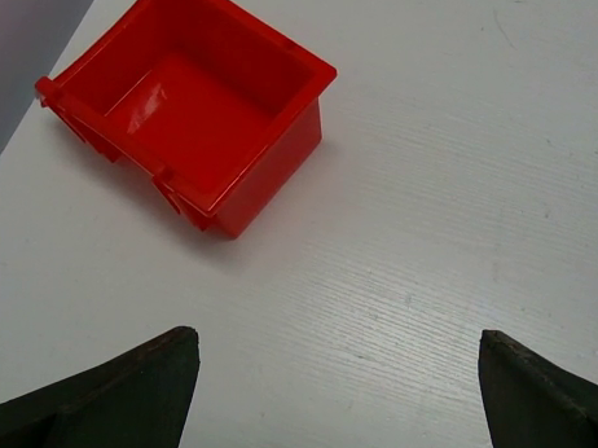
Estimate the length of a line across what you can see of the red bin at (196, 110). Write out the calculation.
Actual span ≈ 16.4 cm
Edges: (110, 29), (295, 170)
Apparent span = √((295 - 110)² + (170 - 29)²) = 233 px
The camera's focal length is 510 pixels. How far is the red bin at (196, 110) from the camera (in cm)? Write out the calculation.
Distance = focal length × actual span / apparent span = 510 × 16.4 / 233 = 35.9 cm
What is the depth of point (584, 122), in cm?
38.9
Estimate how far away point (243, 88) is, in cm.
37.9
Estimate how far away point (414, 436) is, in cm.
32.8
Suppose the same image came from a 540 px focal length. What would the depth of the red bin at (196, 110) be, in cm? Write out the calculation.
Distance = focal length × actual span / apparent span = 540 × 16.4 / 233 = 38.0 cm
